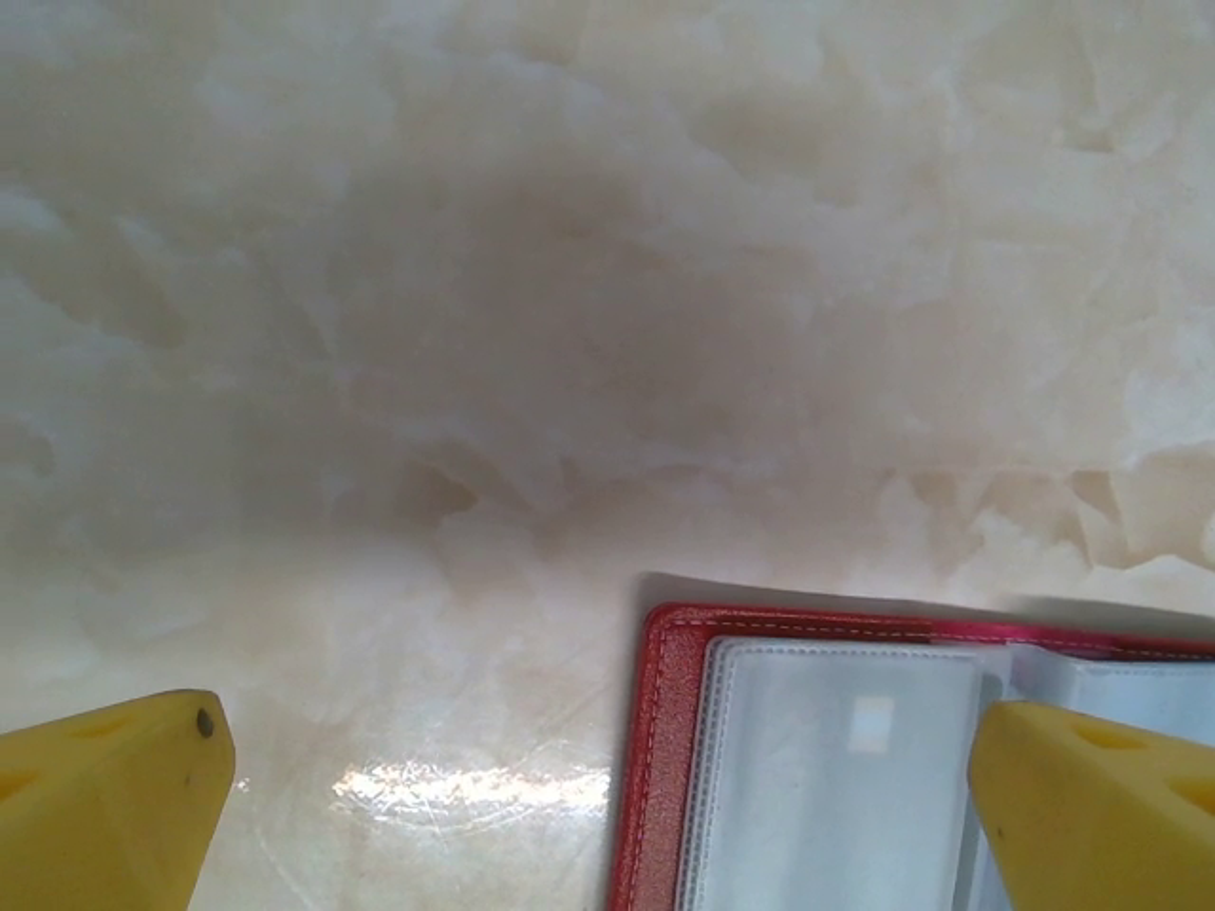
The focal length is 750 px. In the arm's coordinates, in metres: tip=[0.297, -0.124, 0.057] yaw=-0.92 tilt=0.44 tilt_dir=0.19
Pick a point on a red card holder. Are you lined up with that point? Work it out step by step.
Red card holder: pixel (676, 634)
Spot straight below the gripper: (550, 631)
Gap right in the image ≈ 0.024 m
Gap up in the image ≈ -0.002 m
Image right, in the arm's axes = (cos(yaw), sin(yaw)) = (cos(-0.92), sin(-0.92)) = (0.606, -0.796)
Image up, in the arm's axes = (-sin(yaw), cos(yaw)) = (0.796, 0.606)
Move = gap right * image right + gap up * image up = 0.024 * (0.606, -0.796) + (-0.002) * (0.796, 0.606) = (0.013, -0.020) m
New position = tip + move = (0.297, -0.124) + (0.013, -0.020) = (0.310, -0.144) m
Distance to move = sqrt(0.013^2 + (-0.020)^2) = 0.024 m
Lined up (within 0.02 m)? 0.024 >= 0.02, so no
